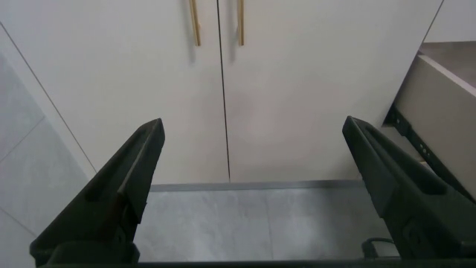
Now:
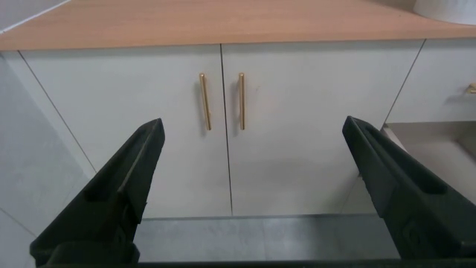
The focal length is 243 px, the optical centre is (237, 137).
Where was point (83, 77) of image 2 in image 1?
out of view
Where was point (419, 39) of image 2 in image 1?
out of view
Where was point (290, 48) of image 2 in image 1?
out of view
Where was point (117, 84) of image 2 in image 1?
out of view
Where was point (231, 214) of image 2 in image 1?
[229, 180]
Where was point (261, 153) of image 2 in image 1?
[264, 90]
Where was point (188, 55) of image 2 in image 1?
out of view
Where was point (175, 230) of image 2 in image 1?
[165, 204]
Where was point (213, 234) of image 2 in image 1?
[208, 208]
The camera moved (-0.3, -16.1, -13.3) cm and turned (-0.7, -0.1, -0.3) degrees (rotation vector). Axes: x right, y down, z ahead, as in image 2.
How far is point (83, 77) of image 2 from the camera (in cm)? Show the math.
In image 1: out of view, so can't triangulate
Depth by eye ≈ 50.5 cm
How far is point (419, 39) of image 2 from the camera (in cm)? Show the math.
In image 1: out of view, so can't triangulate
Depth by eye ≈ 46.9 cm
